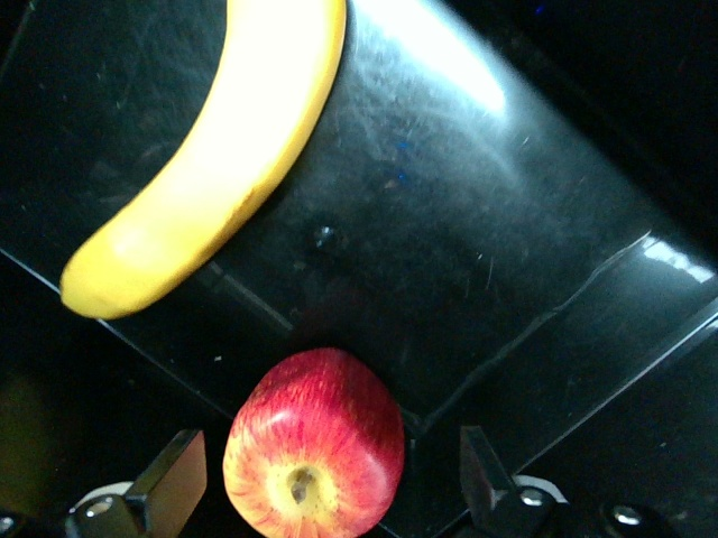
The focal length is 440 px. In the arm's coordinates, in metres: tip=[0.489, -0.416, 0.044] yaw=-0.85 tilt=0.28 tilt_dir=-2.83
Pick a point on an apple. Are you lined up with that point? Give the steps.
Apple: at (312, 467)
Where the gripper would land: (335, 438)
Offset right in the image ≈ -0.007 m
Offset up in the image ≈ -0.003 m
Image right, in the arm's axes = (cos(yaw), sin(yaw)) = (cos(-0.85), sin(-0.85)) = (0.660, -0.751)
Image up, in the arm's axes = (-sin(yaw), cos(yaw)) = (0.751, 0.660)
Move = offset right × image right + offset up × image up = -0.007 × (0.660, -0.751) + (-0.003) × (0.751, 0.660) = (-0.007, 0.003) m
Goal = tip + move = (0.489, -0.416) + (-0.007, 0.003) = (0.482, -0.413) m
Length of the move = √((-0.007)² + 0.003²) = 0.008 m
Lined up (within 0.02 m)? 0.008 < 0.02, so yes
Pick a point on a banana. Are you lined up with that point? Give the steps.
Banana: at (250, 131)
Where the gripper would land: (335, 438)
Offset right in the image ≈ -0.026 m
Offset up in the image ≈ 0.110 m
Image right, in the arm's axes = (cos(yaw), sin(yaw)) = (cos(-0.85), sin(-0.85)) = (0.660, -0.751)
Image up, in the arm's axes = (-sin(yaw), cos(yaw)) = (0.751, 0.660)
Move = offset right × image right + offset up × image up = -0.026 × (0.660, -0.751) + 0.110 × (0.751, 0.660) = (0.065, 0.092) m
Goal = tip + move = (0.489, -0.416) + (0.065, 0.092) = (0.554, -0.324) m
Length of the move = √(0.065² + 0.092²) = 0.113 m
Lined up (within 0.02 m)? 0.113 ≥ 0.02, so no
